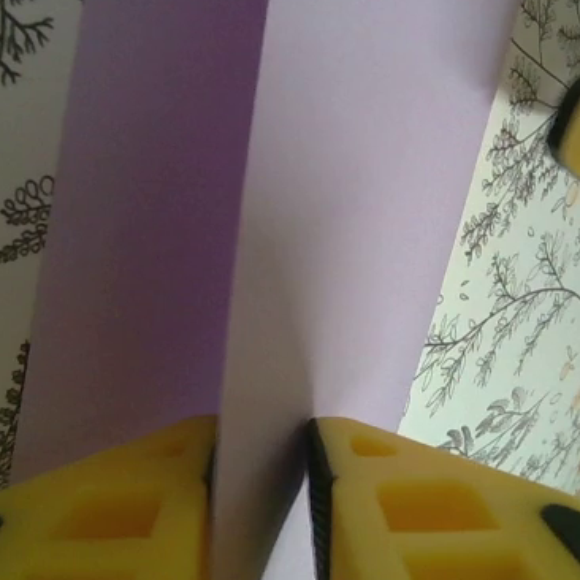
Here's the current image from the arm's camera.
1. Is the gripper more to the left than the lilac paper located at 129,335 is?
no
